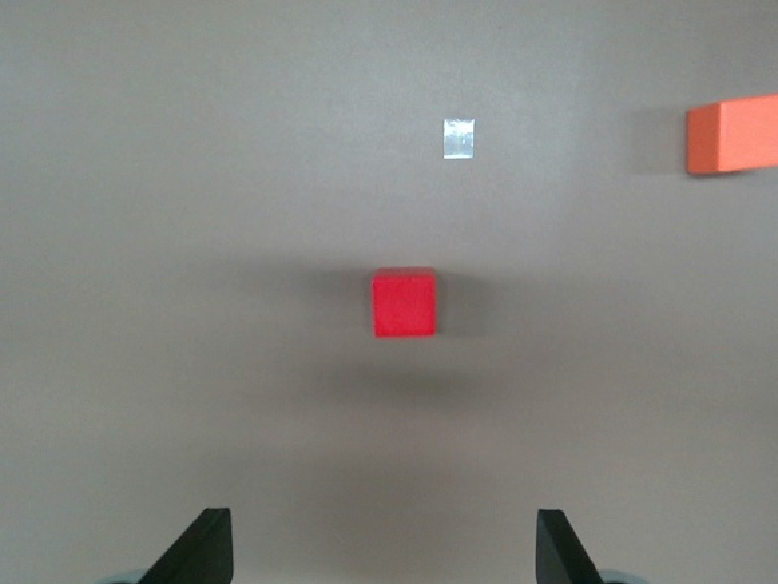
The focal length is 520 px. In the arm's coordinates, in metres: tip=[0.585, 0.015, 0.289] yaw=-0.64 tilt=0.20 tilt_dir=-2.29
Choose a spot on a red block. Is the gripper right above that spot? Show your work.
Red block: at (404, 290)
Spot straight below the gripper: (409, 315)
Offset right in the image ≈ -0.004 m
Offset up in the image ≈ 0.020 m
Image right, in the arm's axes = (cos(yaw), sin(yaw)) = (cos(-0.64), sin(-0.64)) = (0.802, -0.597)
Image up, in the arm's axes = (-sin(yaw), cos(yaw)) = (0.597, 0.802)
Move = offset right × image right + offset up × image up = -0.004 × (0.802, -0.597) + 0.020 × (0.597, 0.802) = (0.009, 0.018) m
Target = tip + move = (0.585, 0.015) + (0.009, 0.018) = (0.594, 0.033) m
Length of the move = √(0.009² + 0.018²) = 0.02012 m
Lined up (within 0.02 m)? 0.02012 ≥ 0.02, so no
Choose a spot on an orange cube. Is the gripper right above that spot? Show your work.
Orange cube: at (737, 134)
Spot straight below the gripper: (409, 315)
Offset right in the image ≈ 0.241 m
Offset up in the image ≈ 0.128 m
Image right, in the arm's axes = (cos(yaw), sin(yaw)) = (cos(-0.64), sin(-0.64)) = (0.802, -0.597)
Image up, in the arm's axes = (-sin(yaw), cos(yaw)) = (0.597, 0.802)
Move = offset right × image right + offset up × image up = 0.241 × (0.802, -0.597) + 0.128 × (0.597, 0.802) = (0.270, -0.041) m
Target = tip + move = (0.585, 0.015) + (0.270, -0.041) = (0.855, -0.026) m
Length of the move = √(0.270² + (-0.041)²) = 0.273 m
Lined up (within 0.02 m)? 0.273 ≥ 0.02, so no
